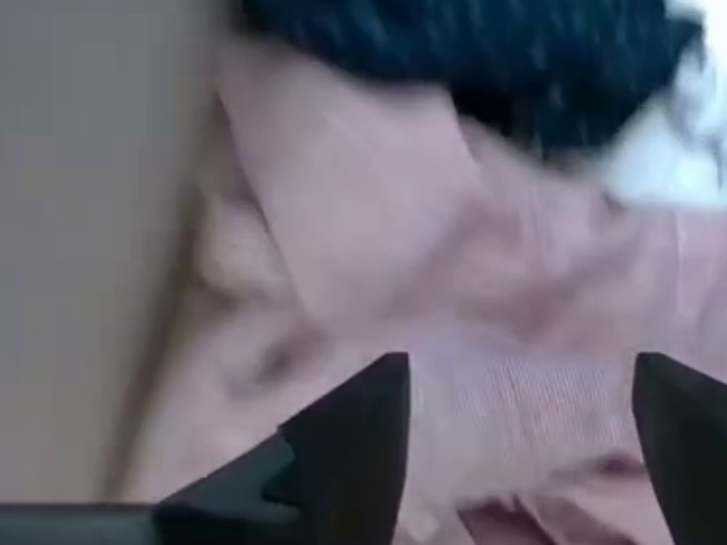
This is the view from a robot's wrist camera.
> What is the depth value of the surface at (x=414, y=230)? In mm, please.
201
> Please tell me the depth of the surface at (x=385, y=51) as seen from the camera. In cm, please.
21.4
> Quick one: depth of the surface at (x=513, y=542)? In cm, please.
20.8
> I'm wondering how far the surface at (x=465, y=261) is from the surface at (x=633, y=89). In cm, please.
11.0
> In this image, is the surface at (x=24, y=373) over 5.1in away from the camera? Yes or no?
yes
